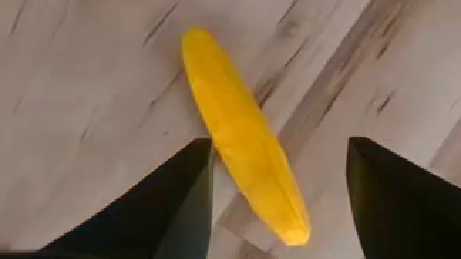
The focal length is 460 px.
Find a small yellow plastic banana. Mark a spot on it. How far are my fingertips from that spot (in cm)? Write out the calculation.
Where the fingertips would meet: at (287, 155), depth ~ 10.9 cm
Small yellow plastic banana: at (244, 138), depth ~ 12.4 cm
Forward = object depth - fingertip depth = 12.4 - 10.9 = 1.5 cm
Right of the fingertips ~ -1.0 cm
Down from the fingertips ~ -0.2 cm
Distance = sqrt(forward**2 + right**2 + down**2) = sqrt(1.5**2 + (-1.0)**2 + (-0.2)**2) = 1.8 cm
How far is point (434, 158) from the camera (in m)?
0.14
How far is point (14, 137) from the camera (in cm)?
12.8
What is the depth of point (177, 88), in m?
0.13
